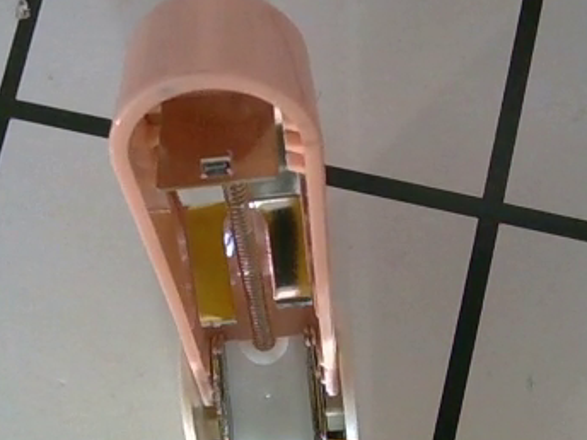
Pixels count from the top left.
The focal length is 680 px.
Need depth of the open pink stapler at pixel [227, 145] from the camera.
0.070 m.
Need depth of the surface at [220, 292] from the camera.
0.088 m.
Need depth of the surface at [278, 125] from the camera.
0.070 m.
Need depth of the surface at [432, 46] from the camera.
0.135 m.
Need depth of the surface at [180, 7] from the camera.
0.067 m.
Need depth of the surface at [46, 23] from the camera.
0.139 m.
